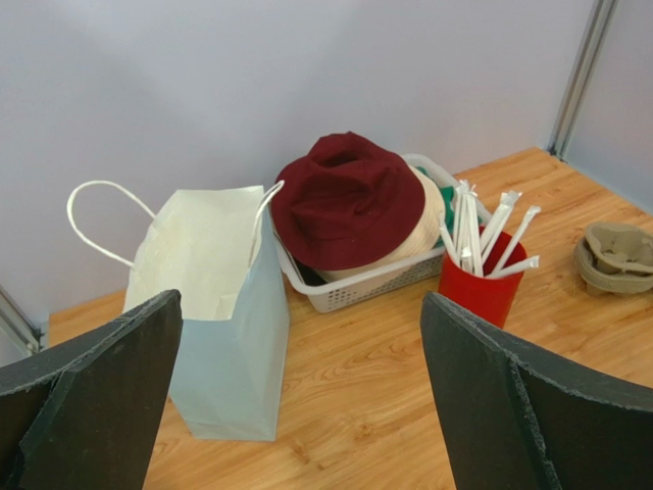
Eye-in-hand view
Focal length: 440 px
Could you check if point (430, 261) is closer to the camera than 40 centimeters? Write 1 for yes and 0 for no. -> 0
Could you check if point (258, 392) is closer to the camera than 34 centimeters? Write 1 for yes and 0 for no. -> 0
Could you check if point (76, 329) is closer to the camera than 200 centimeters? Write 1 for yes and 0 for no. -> 1
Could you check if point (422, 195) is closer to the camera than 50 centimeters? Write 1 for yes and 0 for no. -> 0
